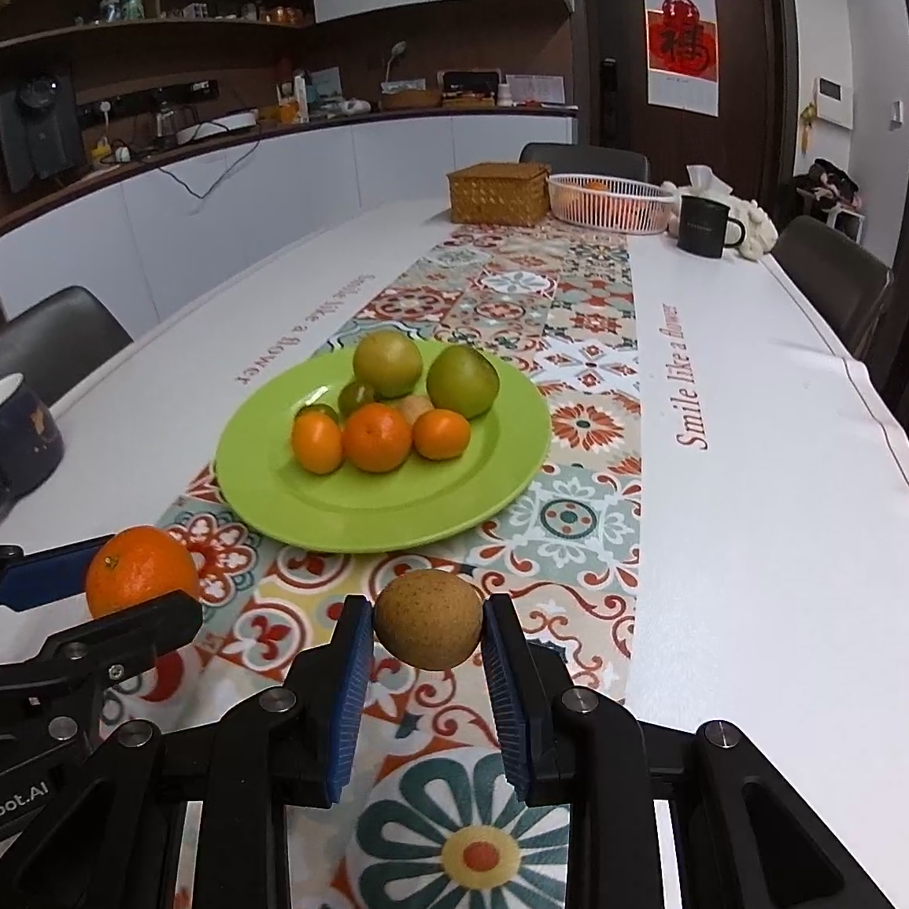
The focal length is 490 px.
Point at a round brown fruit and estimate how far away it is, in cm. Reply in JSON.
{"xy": [386, 356], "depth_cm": 33.0}
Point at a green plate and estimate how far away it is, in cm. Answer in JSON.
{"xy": [421, 502], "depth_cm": 27.2}
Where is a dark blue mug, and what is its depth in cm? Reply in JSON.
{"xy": [15, 445], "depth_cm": 29.6}
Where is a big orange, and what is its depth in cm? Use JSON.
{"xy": [142, 563], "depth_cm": 13.0}
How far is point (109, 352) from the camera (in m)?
0.534
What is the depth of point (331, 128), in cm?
148.8
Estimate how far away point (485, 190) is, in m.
0.739
